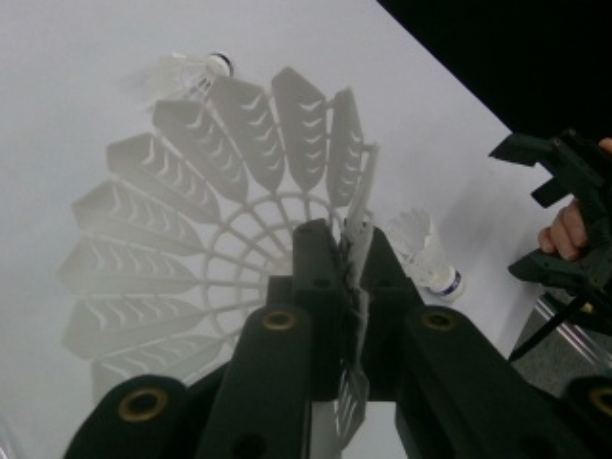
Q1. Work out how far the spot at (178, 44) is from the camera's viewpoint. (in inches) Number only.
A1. 14.0

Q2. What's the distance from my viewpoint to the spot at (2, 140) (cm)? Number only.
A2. 26.5

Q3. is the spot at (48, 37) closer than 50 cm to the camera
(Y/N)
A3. Y.

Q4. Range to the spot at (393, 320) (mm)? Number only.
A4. 78

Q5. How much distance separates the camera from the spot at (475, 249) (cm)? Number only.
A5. 39.2

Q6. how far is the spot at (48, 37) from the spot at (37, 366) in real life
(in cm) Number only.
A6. 24.3

